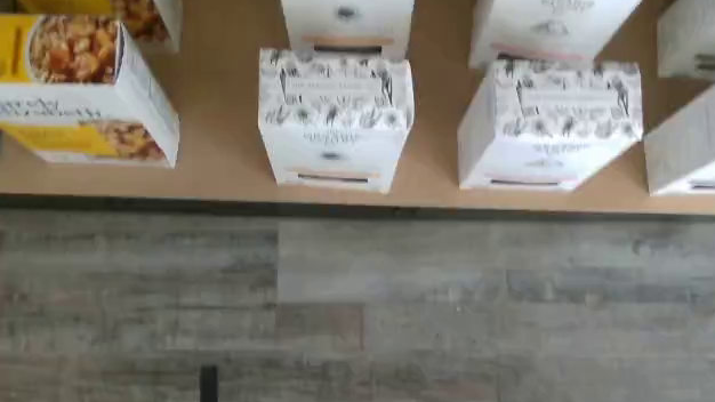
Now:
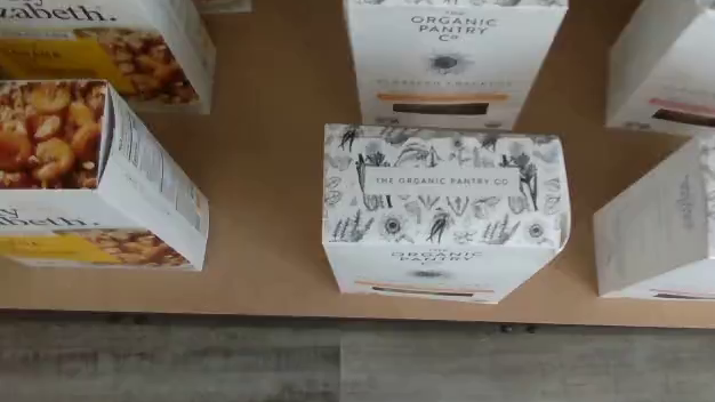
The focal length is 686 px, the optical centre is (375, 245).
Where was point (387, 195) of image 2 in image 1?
[300, 95]
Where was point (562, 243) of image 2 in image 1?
[408, 127]
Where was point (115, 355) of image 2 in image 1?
[108, 236]
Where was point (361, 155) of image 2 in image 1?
[283, 69]
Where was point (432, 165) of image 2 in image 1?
[328, 76]
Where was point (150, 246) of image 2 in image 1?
[140, 138]
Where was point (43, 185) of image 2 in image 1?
[80, 81]
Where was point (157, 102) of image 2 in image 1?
[140, 40]
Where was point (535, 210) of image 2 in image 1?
[390, 105]
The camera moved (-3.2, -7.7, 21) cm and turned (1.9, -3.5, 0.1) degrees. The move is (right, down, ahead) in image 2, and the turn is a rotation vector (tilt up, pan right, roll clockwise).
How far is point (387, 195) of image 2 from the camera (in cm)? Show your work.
In image 1: (300, 95)
Lens distortion: small
Without the rotation = (300, 95) rotated by (-1.9, 3.5, -0.1) degrees = (342, 119)
Disparity in y = 119 - 195 = -76 px
Pixels from centre = 119 - 245 = -126 px
Depth = (focal length × move down - pixels from centre × move ahead) / disparity = (686 × (-7.7) - (-126) × 21) / (-76) = (-5282.2 - (-2646)) / (-76) = -2636.2 / (-76) = 34.7 cm
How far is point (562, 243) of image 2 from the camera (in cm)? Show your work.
In image 1: (408, 127)
Lens distortion: small
Without the rotation = (408, 127) rotated by (-1.9, 3.5, -0.1) degrees = (450, 150)
Disparity in x = 450 - 562 = -112 px
Pixels from centre = 450 - 375 = 75 px
Depth = (focal length × move right - pixels from centre × move ahead) / disparity = (686 × (-3.2) - 75 × 21) / (-112) = (-2195.2 - 1575) / (-112) = -3770.2 / (-112) = 33.7 cm
